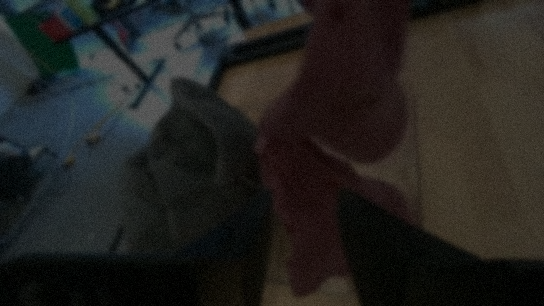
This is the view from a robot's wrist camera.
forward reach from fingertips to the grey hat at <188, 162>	19 cm
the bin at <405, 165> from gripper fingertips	33 cm
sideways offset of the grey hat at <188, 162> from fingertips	11 cm left
